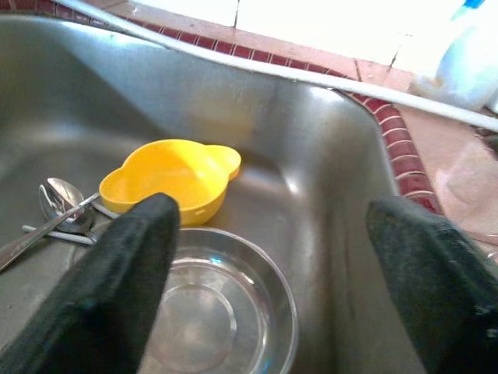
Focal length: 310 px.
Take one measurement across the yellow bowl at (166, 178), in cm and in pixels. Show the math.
Physical size: about 11.0 cm
Endpoints: (116, 169), (226, 190)
Size in the image = sqrt((226 - 116)^2 + (190 - 169)^2) = 112 px
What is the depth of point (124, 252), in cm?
6.6
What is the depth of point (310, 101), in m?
0.313
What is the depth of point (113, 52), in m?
0.329
